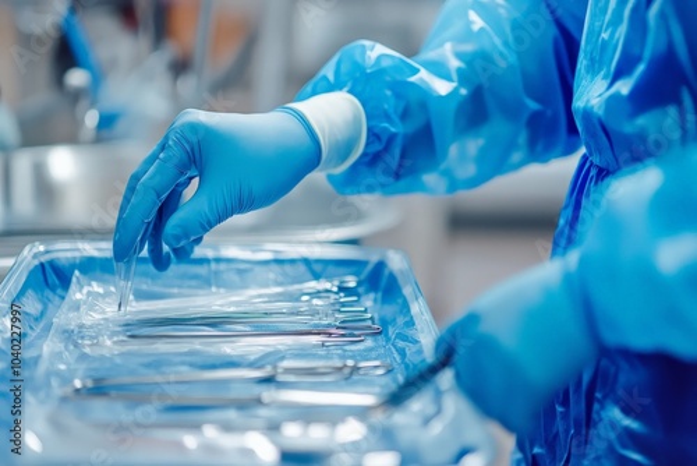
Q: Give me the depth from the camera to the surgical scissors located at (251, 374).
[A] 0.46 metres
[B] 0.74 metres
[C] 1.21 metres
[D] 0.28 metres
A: B
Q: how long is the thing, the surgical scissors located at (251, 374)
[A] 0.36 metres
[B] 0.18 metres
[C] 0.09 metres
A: B
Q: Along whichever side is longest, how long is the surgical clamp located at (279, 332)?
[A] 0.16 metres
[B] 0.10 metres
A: A
